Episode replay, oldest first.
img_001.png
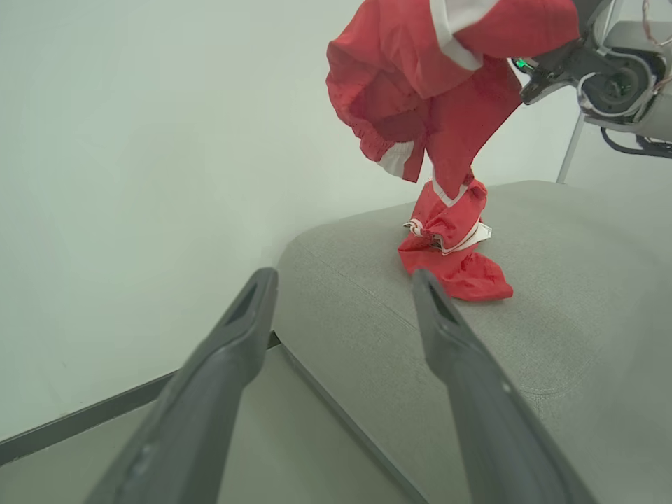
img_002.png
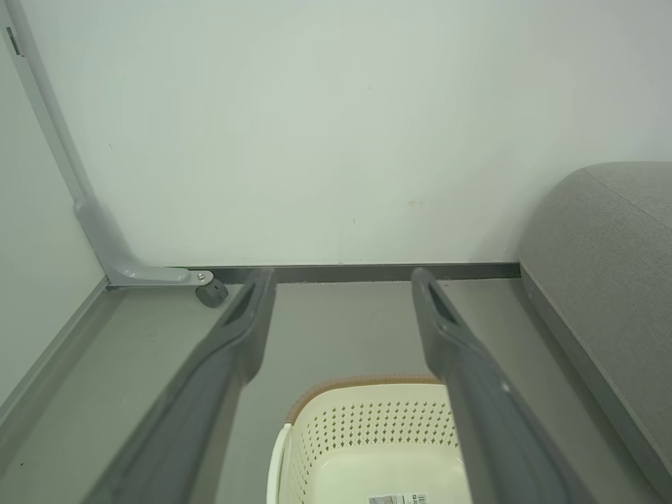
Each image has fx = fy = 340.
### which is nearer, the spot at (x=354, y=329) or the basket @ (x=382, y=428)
Of the basket @ (x=382, y=428) and the spot at (x=354, y=329), the one nearer the lens is the basket @ (x=382, y=428).

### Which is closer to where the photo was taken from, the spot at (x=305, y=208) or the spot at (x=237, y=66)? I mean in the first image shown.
Of the spot at (x=305, y=208) and the spot at (x=237, y=66), the shallower in depth is the spot at (x=237, y=66).

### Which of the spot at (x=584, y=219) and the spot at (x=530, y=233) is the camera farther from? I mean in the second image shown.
Seen from the camera, of the spot at (x=584, y=219) and the spot at (x=530, y=233) the further one is the spot at (x=530, y=233).

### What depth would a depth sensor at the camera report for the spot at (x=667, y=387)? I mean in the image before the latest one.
The spot at (x=667, y=387) has a depth from the camera of 81.1cm.

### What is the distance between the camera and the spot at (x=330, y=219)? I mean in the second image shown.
The spot at (x=330, y=219) appears at a camera distance of 72.6cm.

